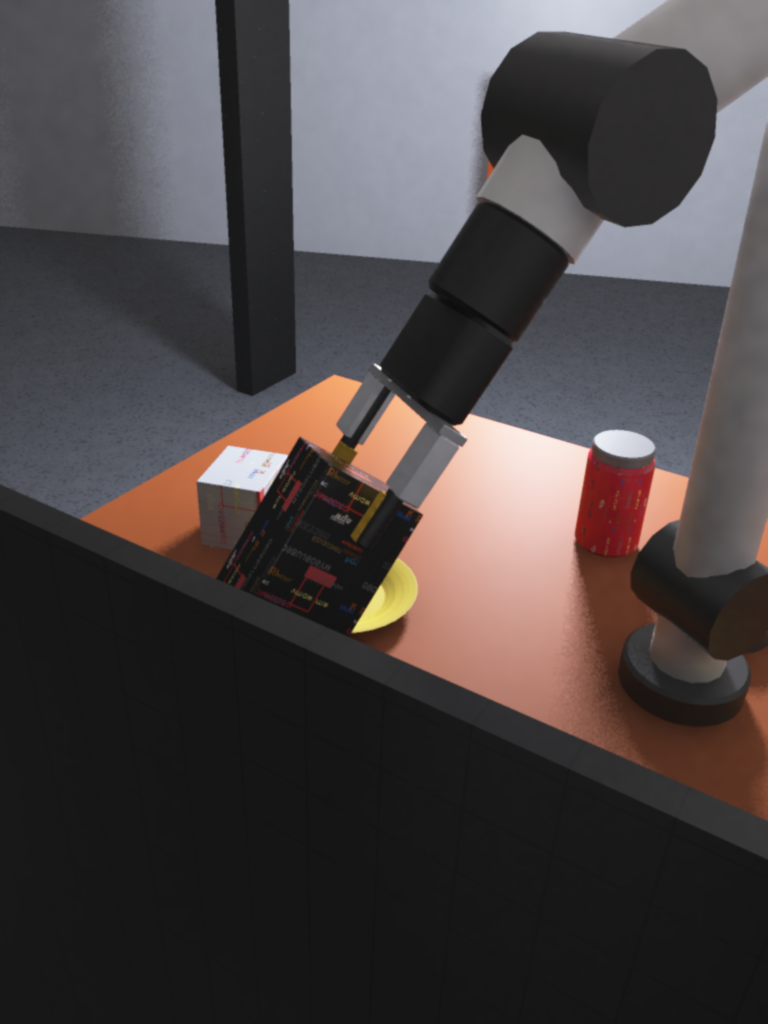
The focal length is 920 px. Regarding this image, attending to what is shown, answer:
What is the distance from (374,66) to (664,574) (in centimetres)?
380.8

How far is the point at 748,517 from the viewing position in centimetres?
76.6

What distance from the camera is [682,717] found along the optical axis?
2.807 ft

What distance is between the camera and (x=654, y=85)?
48.4cm

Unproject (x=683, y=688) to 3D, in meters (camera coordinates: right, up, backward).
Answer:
(0.279, -0.164, -0.857)

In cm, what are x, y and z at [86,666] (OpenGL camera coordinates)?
(-19.4, -10.1, -60.0)

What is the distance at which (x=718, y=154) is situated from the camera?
3993 mm

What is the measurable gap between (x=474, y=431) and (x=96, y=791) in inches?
33.23

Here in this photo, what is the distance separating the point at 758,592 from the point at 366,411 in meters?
0.410

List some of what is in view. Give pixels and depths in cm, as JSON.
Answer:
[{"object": "jar", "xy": [615, 493], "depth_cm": 104.8}]

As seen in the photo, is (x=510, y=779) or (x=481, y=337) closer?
(x=510, y=779)

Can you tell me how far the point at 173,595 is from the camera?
51.2cm

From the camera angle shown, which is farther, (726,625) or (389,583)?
(389,583)

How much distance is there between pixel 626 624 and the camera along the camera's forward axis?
39.03 inches

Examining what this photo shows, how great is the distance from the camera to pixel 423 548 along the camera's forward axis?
43.42 inches

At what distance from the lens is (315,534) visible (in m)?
0.554

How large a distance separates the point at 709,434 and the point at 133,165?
4309mm

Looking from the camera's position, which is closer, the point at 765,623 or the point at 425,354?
the point at 425,354
